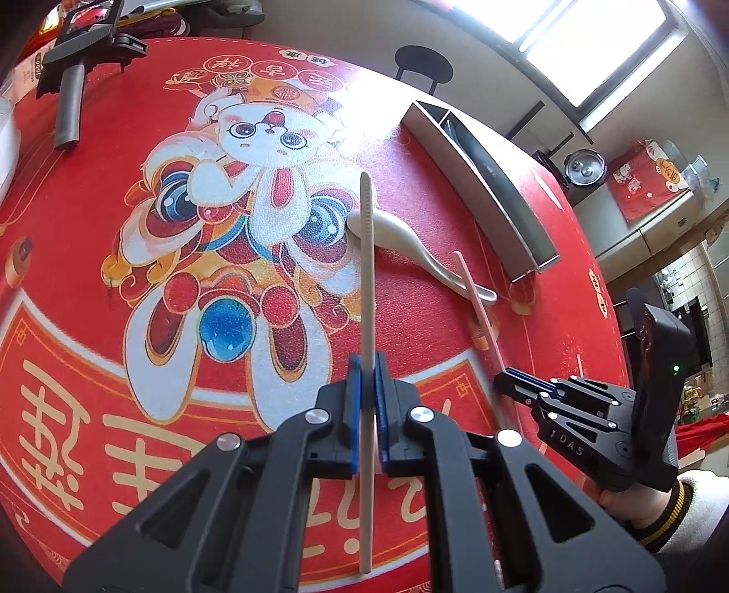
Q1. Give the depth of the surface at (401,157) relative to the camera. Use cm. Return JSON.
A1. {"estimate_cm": 30.4}

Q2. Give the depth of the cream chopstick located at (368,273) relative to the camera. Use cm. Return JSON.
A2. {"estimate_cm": 11.6}

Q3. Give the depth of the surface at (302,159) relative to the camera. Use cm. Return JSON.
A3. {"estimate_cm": 23.7}

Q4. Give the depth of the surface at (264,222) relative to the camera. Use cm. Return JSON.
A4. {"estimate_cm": 19.3}

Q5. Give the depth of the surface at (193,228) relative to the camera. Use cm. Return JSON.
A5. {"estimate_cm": 16.7}

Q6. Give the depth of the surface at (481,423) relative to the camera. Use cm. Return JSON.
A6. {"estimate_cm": 19.8}

